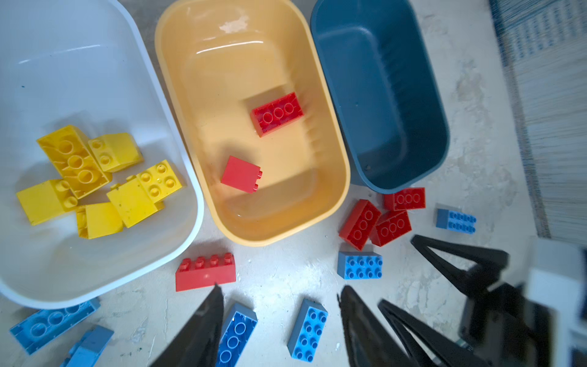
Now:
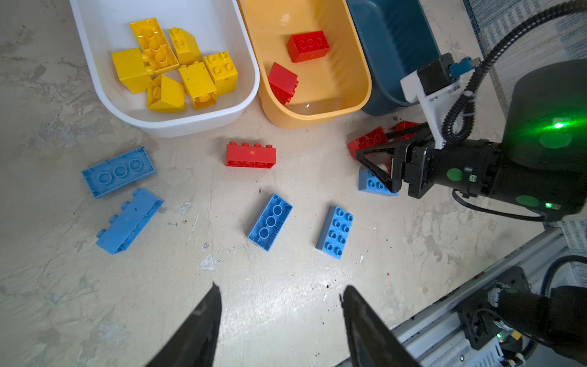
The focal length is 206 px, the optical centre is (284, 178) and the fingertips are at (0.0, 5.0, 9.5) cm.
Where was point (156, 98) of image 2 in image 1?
[85, 229]
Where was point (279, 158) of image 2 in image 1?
[244, 258]
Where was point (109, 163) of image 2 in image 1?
[41, 312]
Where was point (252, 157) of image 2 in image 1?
[207, 280]
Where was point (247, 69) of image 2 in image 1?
[189, 190]
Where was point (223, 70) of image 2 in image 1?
[163, 187]
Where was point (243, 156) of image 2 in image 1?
[196, 282]
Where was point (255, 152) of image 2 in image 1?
[209, 274]
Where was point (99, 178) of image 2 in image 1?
[32, 331]
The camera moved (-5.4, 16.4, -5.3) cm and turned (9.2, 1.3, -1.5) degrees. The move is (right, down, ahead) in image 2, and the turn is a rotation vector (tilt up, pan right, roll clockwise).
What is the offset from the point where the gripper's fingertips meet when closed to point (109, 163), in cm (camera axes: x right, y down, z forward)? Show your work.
In image 1: (41, 312)
Lens distortion: small
Corrected for the turn = (41, 312) rotated by (-9.2, -1.3, 1.5) degrees = (-9, 362)
Shift in y = 362 - 163 = 199 px
Pixels from centre = 362 - 178 = 184 px
Depth = (focal length × move down - pixels from centre × move ahead) / shift = (206 × 16.4 - 184 × (-5.3)) / 199 = (3378.4 - (-975.2)) / 199 = 4353.6 / 199 = 21.9 cm
Right of the camera = (x - centre x) × depth / focal length = (109 - 284) × 21.9 / 206 = -18.6 cm
Down from the camera = (y - centre y) × depth / focal length = (163 - 178) × 21.9 / 206 = -1.6 cm
Offset = (right, down, depth) - fingertips = (-18.6, -1.6, 21.9) - (0.0, 5.0, 9.5) = (-18.6, -6.6, 12.4) cm
Between the fingers? no
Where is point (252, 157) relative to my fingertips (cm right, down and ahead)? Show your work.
In image 1: (207, 280)
Lens distortion: small
Corrected for the turn = (207, 280) rotated by (-9.2, -1.3, 1.5) degrees = (190, 324)
Shift in y = 324 - 157 = 167 px
Pixels from centre = 324 - 178 = 146 px
Depth = (focal length × move down - pixels from centre × move ahead) / shift = (206 × 16.4 - 146 × (-5.3)) / 167 = (3378.4 - (-773.8)) / 167 = 4152.2 / 167 = 24.9 cm
Right of the camera ≈ -3.8 cm
Down from the camera ≈ -2.4 cm
Offset = (right, down, depth) - fingertips = (-3.8, -2.4, 24.9) - (0.0, 5.0, 9.5) = (-3.8, -7.4, 15.4) cm
Between the fingers? no
